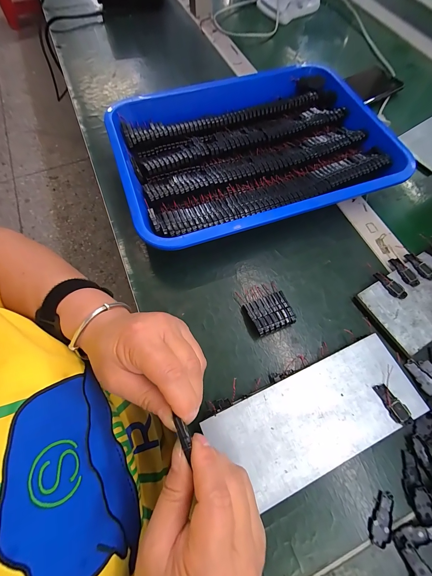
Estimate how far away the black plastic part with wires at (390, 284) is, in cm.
28.5
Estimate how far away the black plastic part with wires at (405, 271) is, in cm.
29.2
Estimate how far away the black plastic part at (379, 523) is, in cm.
20.8
